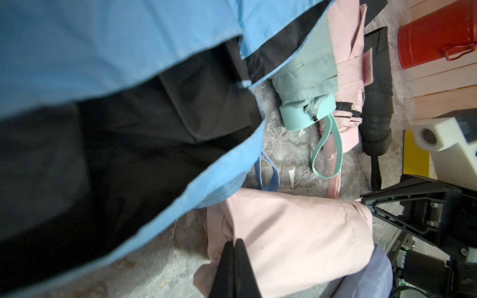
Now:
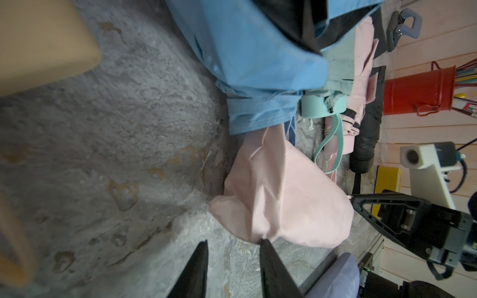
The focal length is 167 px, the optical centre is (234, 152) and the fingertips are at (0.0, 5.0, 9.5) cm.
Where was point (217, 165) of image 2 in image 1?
[190, 224]
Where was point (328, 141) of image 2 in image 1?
[325, 141]
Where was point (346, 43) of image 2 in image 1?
[318, 36]
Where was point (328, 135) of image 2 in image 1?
[324, 134]
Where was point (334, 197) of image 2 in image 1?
[333, 228]
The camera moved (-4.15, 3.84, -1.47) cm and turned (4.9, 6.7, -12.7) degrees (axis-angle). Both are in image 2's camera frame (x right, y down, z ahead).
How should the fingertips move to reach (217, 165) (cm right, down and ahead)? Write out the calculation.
In image 1: (190, 224)
Lens distortion: small
With the camera's turn undone = (190, 224) rotated by (-4.9, -6.7, 12.7) degrees = (148, 230)
Disparity in x = 148 − 217 = -69 px
Pixels from centre = 148 − 234 = -86 px
Depth = (focal length × move right − pixels from centre × move ahead) ÷ disparity = (167 × (-4.15) − (-86) × (-1.47)) ÷ (-69) = (-693.05 − 126.42) ÷ (-69) = -819.47 ÷ (-69) = 11.9 cm
Right of the camera = (x − centre x) × depth ÷ focal length = (217 − 234) × 11.9 ÷ 167 = -1.2 cm
Down from the camera = (y − centre y) × depth ÷ focal length = (165 − 152) × 11.9 ÷ 167 = 0.9 cm
Offset = (right, down, depth) − fingertips = (-1.2, 0.9, 11.9) − (0.0, 5.0, 9.5) = (-1.2, -4.1, 2.4) cm
Between the fingers? no
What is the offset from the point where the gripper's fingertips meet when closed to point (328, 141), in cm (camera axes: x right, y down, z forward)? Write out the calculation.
In image 1: (325, 141)
Lens distortion: small
With the camera's turn undone = (325, 141) rotated by (-4.9, -6.7, 12.7) degrees = (300, 173)
Disparity in y = 173 − 141 = 32 px
Pixels from centre = 173 − 152 = 21 px
Depth = (focal length × move down − pixels from centre × move ahead) ÷ disparity = (167 × 3.84 − 21 × (-1.47)) ÷ 32 = (641.28 − (-30.87)) ÷ 32 = 672.15 ÷ 32 = 21.0 cm
Right of the camera = (x − centre x) × depth ÷ focal length = (328 − 234) × 21.0 ÷ 167 = 11.8 cm
Down from the camera = (y − centre y) × depth ÷ focal length = (141 − 152) × 21.0 ÷ 167 = -1.4 cm
Offset = (right, down, depth) − fingertips = (11.8, -1.4, 21.0) − (0.0, 5.0, 9.5) = (11.8, -6.4, 11.5) cm
Between the fingers? no
